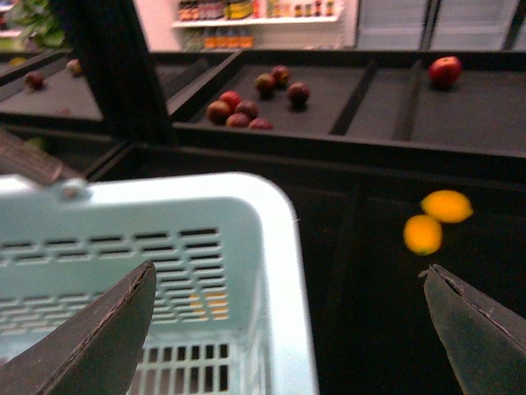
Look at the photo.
**Find: distance between gripper tips and the basket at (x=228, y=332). Don't use digits.**
Two hundred fifty-three millimetres.

